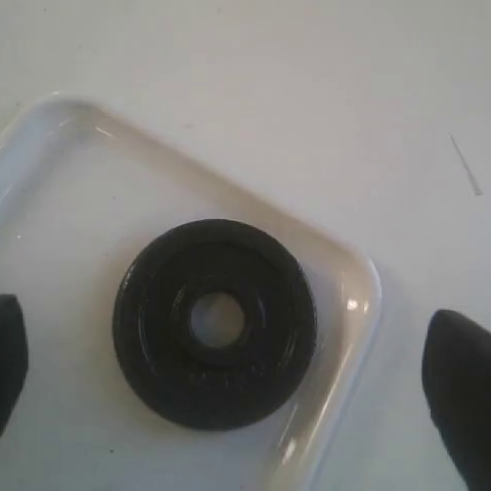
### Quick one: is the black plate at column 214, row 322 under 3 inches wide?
no

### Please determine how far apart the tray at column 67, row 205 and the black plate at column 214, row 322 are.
roughly 3.7 inches

